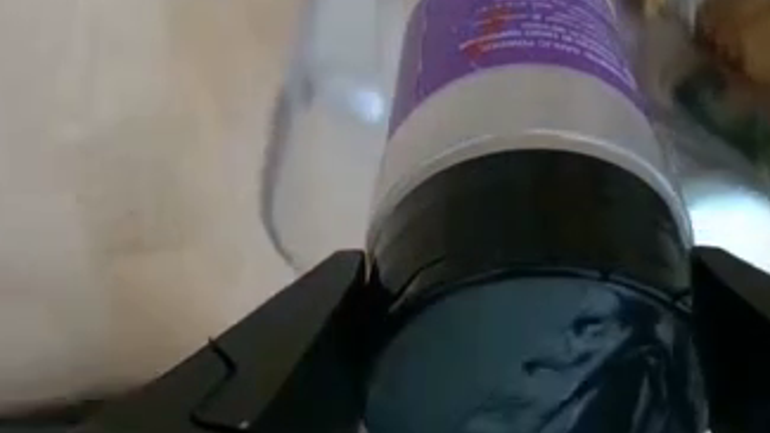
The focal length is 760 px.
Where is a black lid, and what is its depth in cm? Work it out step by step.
Pixel: (536, 384)
Edges: (392, 326), (688, 326)
Apparent size = 688 - 392 = 296 px
True size: about 3.2 cm
Depth = focal length * true size / apparent size = 760 * 3.2 / 296 = 8.2 cm
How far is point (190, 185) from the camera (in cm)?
29.7
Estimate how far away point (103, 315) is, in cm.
31.0
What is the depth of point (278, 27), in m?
0.280
